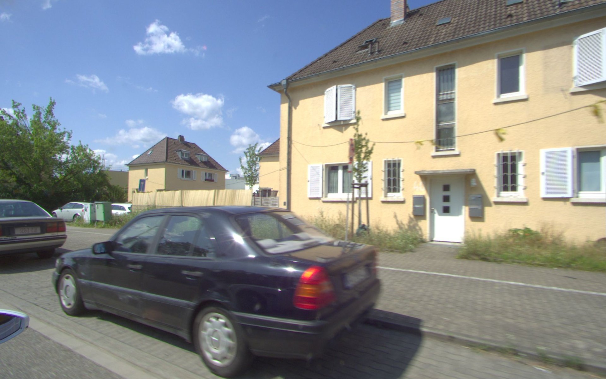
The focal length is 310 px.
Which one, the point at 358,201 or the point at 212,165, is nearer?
the point at 358,201

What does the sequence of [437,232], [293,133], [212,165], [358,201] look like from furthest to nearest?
[212,165]
[293,133]
[358,201]
[437,232]

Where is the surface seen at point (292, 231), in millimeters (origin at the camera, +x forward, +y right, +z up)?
(3942, -140, -449)

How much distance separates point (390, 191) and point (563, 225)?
4.96 metres

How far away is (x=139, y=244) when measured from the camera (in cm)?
378

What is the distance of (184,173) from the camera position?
1701 inches

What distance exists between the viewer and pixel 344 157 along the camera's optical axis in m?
12.1

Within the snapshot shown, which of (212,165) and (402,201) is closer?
(402,201)

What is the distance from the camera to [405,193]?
10856 mm

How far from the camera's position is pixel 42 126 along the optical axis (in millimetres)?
29419

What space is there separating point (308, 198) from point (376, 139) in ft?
11.8

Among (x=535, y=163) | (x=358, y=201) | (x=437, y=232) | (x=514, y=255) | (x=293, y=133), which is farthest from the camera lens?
(x=293, y=133)

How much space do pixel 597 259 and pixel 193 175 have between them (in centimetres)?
4396

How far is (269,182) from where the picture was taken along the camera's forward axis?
32677 millimetres

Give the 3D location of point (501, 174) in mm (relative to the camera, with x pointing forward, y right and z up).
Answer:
(9419, 6026, 617)

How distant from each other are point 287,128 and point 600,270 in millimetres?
10920

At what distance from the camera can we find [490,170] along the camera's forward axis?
9.47 metres

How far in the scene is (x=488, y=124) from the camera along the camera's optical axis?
9532mm

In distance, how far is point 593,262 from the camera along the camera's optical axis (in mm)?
6324

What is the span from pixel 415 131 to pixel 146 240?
9345 millimetres

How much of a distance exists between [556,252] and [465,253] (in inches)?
80.2

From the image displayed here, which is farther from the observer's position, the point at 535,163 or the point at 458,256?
the point at 535,163

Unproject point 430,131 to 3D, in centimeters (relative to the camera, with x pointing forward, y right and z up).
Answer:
(1042, 429, 205)
